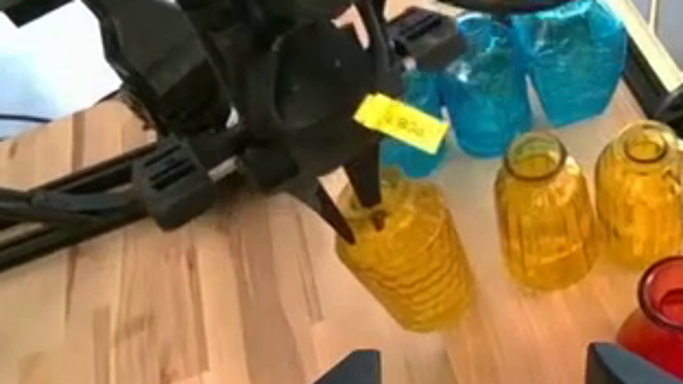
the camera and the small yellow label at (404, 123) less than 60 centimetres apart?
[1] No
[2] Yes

[2] Yes

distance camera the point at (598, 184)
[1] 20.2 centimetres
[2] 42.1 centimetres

[2] 42.1 centimetres

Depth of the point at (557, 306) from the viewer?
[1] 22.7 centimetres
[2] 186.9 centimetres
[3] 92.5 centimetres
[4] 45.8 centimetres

[4] 45.8 centimetres

